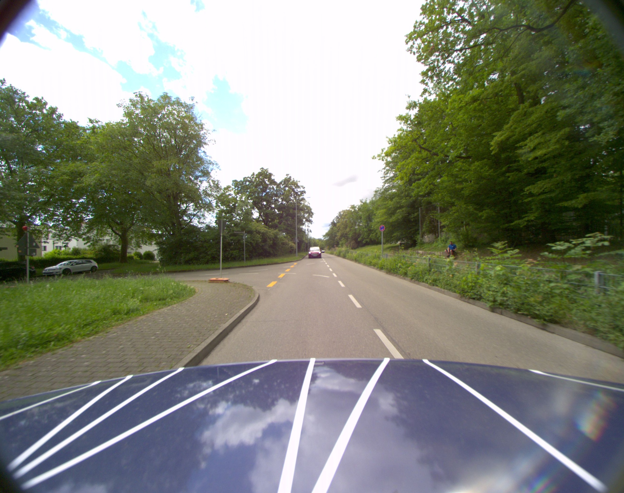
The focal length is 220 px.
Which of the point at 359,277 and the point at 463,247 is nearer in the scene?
the point at 359,277

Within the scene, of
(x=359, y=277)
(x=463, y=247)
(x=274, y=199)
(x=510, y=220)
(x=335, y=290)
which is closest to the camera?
(x=335, y=290)

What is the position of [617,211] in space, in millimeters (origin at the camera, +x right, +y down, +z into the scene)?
(14686, -1784, 10586)

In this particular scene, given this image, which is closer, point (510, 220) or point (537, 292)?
point (537, 292)

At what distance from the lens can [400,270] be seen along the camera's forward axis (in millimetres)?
10453

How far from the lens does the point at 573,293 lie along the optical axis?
369 cm

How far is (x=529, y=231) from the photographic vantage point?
45.5ft

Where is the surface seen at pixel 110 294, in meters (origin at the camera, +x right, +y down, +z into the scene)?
(-5.65, 1.26, 6.10)

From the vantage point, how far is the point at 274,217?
3340 cm

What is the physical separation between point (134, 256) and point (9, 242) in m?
14.2

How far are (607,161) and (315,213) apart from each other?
52.2 m

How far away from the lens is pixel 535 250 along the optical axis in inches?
489

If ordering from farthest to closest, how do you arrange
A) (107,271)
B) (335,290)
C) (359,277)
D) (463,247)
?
(107,271), (463,247), (359,277), (335,290)

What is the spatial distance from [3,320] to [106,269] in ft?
104

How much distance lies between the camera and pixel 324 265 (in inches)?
749

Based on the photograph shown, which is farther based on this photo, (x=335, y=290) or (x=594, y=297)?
(x=335, y=290)

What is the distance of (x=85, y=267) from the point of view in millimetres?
23571

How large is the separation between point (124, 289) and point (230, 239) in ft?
50.1

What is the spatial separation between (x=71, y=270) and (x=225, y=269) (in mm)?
16876

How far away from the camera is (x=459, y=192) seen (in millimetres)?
14814

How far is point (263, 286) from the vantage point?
10.3 metres

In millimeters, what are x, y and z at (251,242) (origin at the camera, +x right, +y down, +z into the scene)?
(-6564, -680, 23418)

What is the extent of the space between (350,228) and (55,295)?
68125 mm
